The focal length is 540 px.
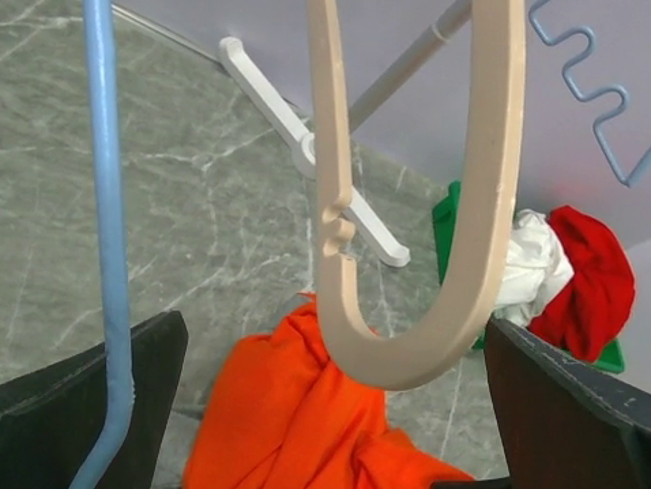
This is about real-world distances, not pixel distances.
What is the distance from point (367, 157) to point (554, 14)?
30.8 cm

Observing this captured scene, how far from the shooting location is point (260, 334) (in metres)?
0.571

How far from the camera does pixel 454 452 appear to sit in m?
0.648

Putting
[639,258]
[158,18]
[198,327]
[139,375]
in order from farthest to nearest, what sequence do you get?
[639,258], [158,18], [198,327], [139,375]

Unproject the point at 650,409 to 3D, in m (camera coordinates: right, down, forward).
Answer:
(0.051, 0.026, 0.079)

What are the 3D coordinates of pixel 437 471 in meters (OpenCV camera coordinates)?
(0.106, 0.215, 0.489)

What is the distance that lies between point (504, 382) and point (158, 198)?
50.6cm

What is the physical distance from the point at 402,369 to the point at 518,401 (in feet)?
0.115

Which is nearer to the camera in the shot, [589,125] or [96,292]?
[96,292]

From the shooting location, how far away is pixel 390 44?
0.687 metres

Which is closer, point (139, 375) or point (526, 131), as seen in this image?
point (139, 375)

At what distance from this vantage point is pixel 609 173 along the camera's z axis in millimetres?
836

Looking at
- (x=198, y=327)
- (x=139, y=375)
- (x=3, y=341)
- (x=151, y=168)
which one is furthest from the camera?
(x=151, y=168)

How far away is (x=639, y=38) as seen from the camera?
64.0 centimetres

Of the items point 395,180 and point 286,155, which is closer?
point 286,155

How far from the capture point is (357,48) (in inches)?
27.48

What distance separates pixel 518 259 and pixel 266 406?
1.438 feet

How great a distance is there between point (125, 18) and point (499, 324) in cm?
65.9

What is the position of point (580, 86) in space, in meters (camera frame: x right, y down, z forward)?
(0.344, -0.213, 0.705)

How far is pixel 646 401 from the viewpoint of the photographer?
84 millimetres

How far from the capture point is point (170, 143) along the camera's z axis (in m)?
0.614

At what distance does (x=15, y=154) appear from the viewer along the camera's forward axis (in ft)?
1.677

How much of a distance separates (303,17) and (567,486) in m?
0.674
